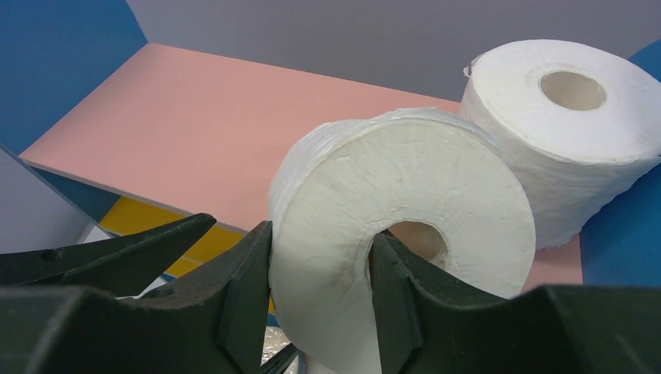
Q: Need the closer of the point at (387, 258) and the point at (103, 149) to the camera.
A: the point at (387, 258)
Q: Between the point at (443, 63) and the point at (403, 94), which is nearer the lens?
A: the point at (403, 94)
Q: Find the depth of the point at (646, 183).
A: 193 millimetres
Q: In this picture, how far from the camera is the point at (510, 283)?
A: 142 millimetres
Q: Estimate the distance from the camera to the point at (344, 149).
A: 119 millimetres
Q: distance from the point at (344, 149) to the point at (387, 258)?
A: 40 millimetres
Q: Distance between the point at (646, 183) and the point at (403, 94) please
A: 211 millimetres
